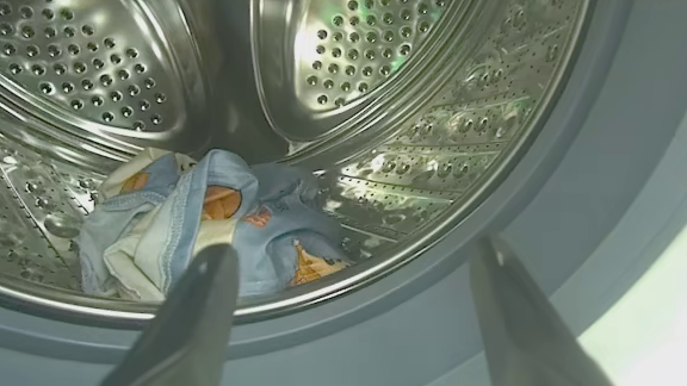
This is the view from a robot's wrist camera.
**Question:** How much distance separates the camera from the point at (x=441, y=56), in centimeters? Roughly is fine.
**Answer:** 44 cm.

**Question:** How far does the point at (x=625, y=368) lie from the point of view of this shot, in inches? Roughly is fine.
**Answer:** 9 in.

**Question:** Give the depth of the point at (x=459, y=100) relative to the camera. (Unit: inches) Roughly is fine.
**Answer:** 17 in.

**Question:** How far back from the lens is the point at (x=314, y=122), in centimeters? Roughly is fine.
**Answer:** 49 cm.

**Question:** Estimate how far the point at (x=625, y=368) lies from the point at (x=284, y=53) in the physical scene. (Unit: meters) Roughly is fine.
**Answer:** 0.33 m.

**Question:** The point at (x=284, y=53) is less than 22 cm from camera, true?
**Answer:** Nope.

